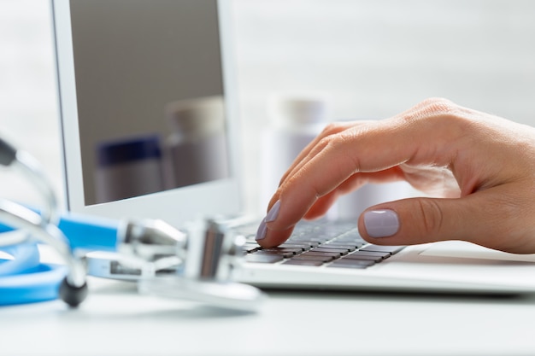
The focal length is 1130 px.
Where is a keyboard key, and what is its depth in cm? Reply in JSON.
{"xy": [351, 264], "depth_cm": 50.4}
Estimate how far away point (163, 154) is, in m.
0.695
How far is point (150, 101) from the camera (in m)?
0.684
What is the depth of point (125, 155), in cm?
65.2
